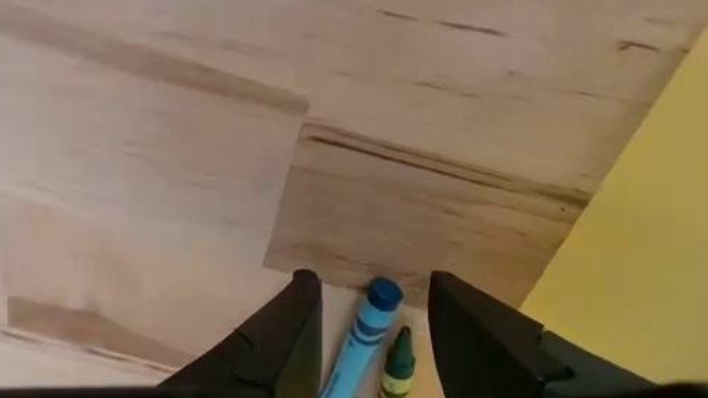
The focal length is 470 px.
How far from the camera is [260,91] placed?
0.074 meters

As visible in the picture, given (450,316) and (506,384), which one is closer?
(506,384)

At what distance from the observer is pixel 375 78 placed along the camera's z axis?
0.236 ft

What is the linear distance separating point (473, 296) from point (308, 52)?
0.053m

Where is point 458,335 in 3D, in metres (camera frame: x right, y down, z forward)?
(0.019, 0.025, 0.086)

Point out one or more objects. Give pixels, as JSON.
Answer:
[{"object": "green crayon", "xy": [395, 369]}, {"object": "blue crayon", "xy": [359, 346]}]

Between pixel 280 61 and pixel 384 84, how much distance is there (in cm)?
1.6

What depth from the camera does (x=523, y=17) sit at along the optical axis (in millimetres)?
66

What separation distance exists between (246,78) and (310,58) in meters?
0.011

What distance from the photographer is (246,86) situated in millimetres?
73

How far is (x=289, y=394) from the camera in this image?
0.063m

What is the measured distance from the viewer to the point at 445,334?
0.091 metres

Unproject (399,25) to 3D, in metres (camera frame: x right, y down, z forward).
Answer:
(0.006, -0.024, 0.066)

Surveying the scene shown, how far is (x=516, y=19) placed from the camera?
0.216ft

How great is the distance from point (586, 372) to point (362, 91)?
51 millimetres

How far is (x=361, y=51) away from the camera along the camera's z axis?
69 mm

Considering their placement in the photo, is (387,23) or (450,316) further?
(450,316)
